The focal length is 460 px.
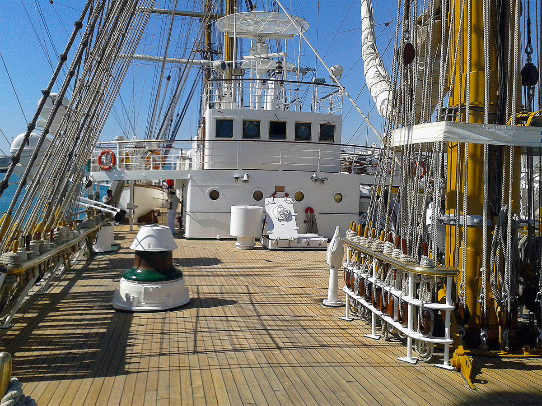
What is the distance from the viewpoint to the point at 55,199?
694cm

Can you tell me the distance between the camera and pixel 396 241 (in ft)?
15.1

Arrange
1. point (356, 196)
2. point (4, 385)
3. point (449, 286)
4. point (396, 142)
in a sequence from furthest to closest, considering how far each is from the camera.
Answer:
point (356, 196) > point (396, 142) > point (449, 286) > point (4, 385)

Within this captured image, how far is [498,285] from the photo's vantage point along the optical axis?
4332mm

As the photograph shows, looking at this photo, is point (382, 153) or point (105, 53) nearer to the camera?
point (382, 153)

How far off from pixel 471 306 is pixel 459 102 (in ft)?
6.62

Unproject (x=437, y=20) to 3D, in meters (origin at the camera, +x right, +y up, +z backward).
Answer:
(2.22, 2.44, -6.11)

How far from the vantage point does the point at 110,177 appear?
13.7 metres

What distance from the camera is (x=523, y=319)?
536 cm

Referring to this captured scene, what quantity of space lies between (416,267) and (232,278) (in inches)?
182

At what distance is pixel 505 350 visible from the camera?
4371mm

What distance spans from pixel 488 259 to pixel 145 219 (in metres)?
15.8

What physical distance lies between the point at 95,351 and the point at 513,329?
409 cm

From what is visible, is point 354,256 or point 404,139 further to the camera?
point 354,256

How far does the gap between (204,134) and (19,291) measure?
35.1ft

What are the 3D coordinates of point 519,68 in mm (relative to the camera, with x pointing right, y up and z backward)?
(2365, 1285, -4363)

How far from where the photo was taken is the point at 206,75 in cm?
3038

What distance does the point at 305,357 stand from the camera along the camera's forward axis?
4340 millimetres

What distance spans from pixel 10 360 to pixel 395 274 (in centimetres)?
340

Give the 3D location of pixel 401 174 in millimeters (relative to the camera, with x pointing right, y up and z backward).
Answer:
(1439, 317, -5055)

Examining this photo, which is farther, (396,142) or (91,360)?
(396,142)

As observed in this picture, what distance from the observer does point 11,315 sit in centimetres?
466

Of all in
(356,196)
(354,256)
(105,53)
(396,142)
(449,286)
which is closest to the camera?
(449,286)
